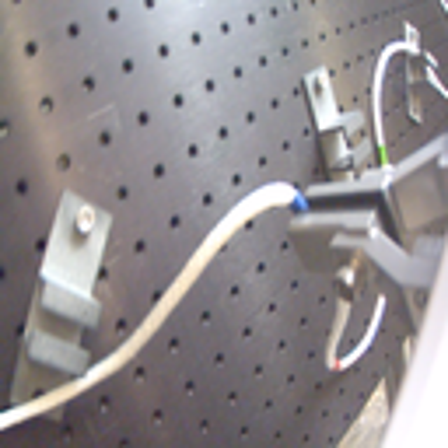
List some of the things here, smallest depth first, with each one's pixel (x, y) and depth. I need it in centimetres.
- silver metal bracket: [50, 351]; 14.6 cm
- silver metal bracket: [341, 159]; 28.0 cm
- white wire: [355, 355]; 30.0 cm
- white wire: [390, 50]; 33.6 cm

